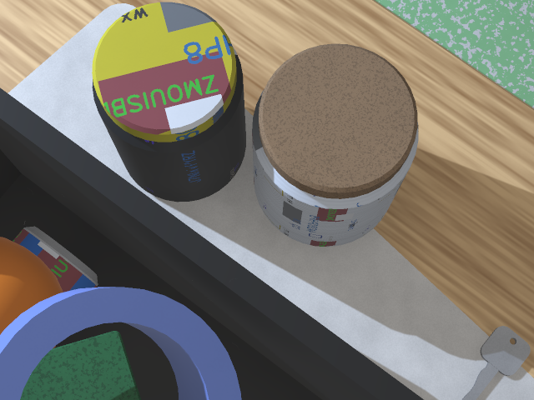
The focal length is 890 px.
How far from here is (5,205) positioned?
21.40 inches

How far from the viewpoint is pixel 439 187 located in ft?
1.809

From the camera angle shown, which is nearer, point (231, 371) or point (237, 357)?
point (231, 371)

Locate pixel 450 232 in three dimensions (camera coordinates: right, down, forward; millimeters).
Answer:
(112, 20, 544)

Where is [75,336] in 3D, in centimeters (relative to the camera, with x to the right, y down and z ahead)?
(-11.3, 8.0, 52.2)

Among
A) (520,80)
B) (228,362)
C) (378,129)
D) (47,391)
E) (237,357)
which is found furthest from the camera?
(520,80)

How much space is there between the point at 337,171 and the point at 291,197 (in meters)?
0.032

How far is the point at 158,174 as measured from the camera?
490mm

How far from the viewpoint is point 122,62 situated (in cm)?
44.2

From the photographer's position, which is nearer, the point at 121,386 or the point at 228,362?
the point at 228,362

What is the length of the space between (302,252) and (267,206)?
44mm

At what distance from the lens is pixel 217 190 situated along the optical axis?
1.774 feet

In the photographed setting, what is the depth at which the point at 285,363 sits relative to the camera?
474 mm

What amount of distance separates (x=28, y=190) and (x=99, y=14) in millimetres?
127

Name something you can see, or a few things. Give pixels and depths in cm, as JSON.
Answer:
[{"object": "jar", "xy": [332, 143], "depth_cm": 43.8}]

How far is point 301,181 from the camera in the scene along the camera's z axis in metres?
0.434

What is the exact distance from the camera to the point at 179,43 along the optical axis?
1.461 feet

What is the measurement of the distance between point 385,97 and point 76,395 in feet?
0.676
